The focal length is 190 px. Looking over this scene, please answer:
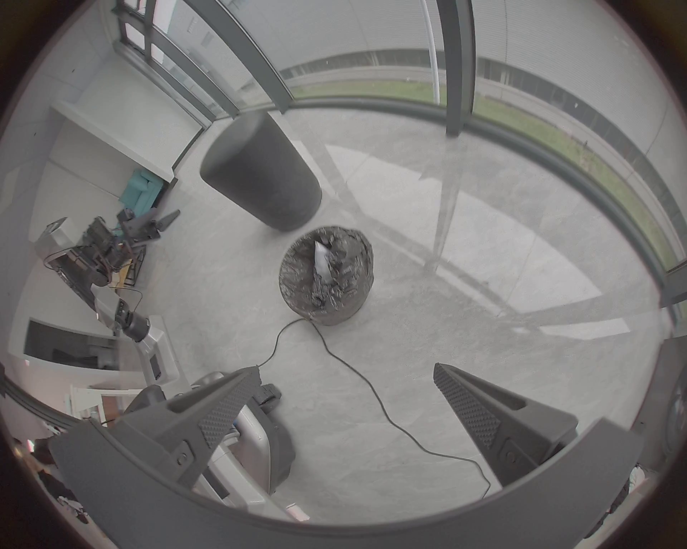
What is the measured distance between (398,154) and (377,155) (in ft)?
0.336

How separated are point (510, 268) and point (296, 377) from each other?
0.869m

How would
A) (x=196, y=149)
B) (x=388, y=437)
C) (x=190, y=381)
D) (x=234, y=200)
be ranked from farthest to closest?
(x=196, y=149) > (x=190, y=381) > (x=234, y=200) > (x=388, y=437)

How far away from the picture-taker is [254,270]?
0.877m

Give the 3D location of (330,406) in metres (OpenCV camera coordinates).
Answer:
(-0.043, 0.478, 0.584)

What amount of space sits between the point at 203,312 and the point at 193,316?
129 mm

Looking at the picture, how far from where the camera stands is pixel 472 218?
562 mm

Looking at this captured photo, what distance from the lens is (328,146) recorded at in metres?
0.925

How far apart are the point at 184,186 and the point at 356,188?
2523 mm

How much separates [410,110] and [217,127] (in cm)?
314.6

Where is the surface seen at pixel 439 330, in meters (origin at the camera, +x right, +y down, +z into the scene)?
(0.309, 0.174, 0.530)

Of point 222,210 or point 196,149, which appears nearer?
point 222,210

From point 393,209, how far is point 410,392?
2.167 ft

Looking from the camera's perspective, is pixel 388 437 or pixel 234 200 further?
pixel 234 200

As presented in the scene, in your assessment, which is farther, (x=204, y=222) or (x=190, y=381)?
(x=204, y=222)

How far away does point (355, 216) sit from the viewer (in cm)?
74.2

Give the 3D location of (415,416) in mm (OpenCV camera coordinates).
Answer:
(239, 459, 480)

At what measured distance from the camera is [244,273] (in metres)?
0.900

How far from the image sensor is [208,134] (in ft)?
7.364

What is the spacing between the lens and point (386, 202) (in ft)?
2.313

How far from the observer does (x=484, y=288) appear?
19.77 inches

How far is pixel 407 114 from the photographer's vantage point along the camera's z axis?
2.548 ft

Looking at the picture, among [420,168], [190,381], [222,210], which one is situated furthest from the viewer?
[222,210]
